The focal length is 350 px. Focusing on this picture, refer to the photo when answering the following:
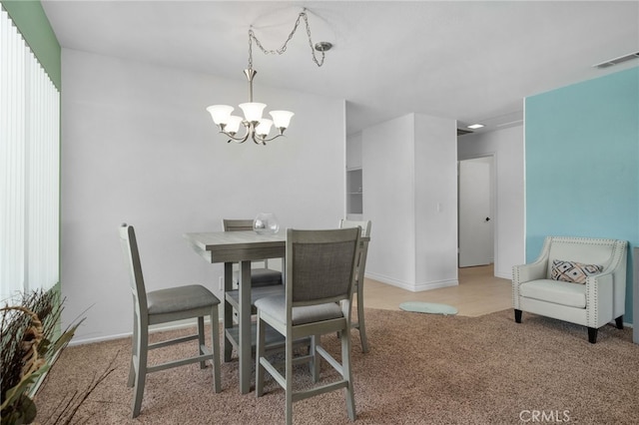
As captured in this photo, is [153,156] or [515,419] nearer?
[515,419]

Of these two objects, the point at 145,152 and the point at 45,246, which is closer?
the point at 45,246

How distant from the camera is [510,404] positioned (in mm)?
2006

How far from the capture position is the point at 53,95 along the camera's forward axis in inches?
105

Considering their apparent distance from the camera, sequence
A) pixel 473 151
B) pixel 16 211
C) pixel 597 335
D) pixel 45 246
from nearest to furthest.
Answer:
pixel 16 211
pixel 45 246
pixel 597 335
pixel 473 151

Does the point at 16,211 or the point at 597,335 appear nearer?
the point at 16,211

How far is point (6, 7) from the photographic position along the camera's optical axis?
5.59 feet

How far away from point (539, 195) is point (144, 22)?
4336 mm

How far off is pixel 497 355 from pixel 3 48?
3.56 metres

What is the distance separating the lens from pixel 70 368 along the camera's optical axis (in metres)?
2.49

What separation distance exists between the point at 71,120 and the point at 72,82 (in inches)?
12.7

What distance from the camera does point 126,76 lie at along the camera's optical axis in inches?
124

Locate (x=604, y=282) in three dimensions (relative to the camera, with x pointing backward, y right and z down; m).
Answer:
(-3.00, 2.44, 0.60)

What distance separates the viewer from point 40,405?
198cm

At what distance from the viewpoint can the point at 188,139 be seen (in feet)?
11.1

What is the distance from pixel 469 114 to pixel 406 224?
178 cm

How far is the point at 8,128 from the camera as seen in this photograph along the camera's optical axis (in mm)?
1762

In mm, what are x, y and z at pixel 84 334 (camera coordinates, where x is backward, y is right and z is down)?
(-3002, -2010, 1046)

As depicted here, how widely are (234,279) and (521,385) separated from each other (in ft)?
7.43

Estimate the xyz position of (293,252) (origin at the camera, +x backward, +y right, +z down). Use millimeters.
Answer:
(-1671, -126, 192)

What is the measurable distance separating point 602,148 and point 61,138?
5081mm

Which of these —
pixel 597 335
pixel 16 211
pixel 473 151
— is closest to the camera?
pixel 16 211

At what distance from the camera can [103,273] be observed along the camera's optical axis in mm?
3064
